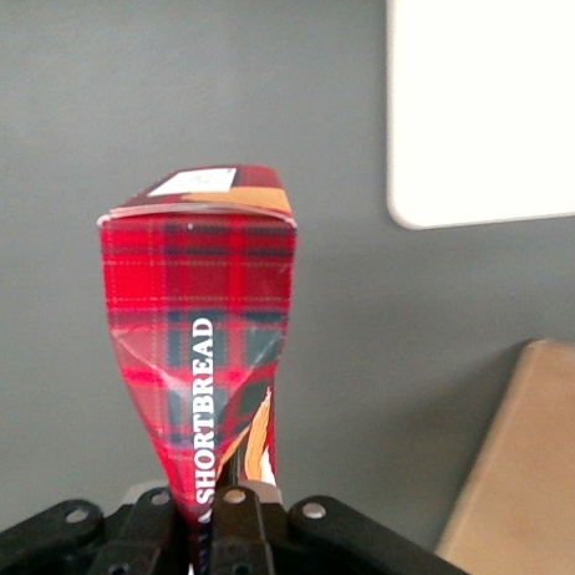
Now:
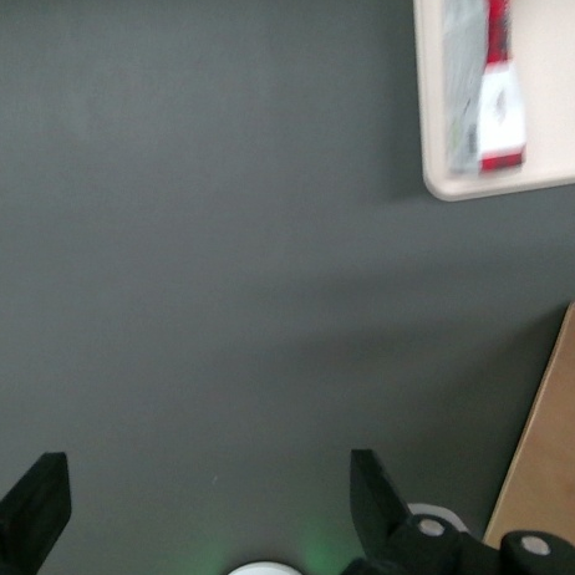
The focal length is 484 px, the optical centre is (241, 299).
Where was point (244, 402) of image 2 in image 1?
hidden
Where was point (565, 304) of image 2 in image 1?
[524, 343]
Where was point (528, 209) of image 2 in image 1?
[497, 243]
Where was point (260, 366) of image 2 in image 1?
hidden
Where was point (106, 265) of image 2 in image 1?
[46, 281]
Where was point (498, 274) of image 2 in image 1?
[463, 308]
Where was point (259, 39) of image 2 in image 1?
[222, 44]
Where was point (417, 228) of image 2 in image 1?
[382, 257]
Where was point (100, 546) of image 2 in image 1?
out of view
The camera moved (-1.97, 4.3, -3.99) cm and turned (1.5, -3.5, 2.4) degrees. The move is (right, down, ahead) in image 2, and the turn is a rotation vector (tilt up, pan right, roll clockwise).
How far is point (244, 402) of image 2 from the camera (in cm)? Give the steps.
Match in image 1: hidden, so can't triangulate
Depth ≈ 62.5 cm
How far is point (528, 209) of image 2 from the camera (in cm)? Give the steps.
Match in image 1: (497, 243)
Lens distortion: small
Without the rotation = (497, 243) rotated by (-1.5, 3.5, -2.4) degrees = (533, 242)
Shift in y = 242 - 209 = 33 px
Pixels from centre = 242 - 299 = -57 px
Depth = (focal length × move down - pixels from centre × move ahead) / shift = (484 × 4.3 - (-57) × (-3.99)) / 33 = (2081.2 - 227.43) / 33 = 1853.77 / 33 = 56.2 cm
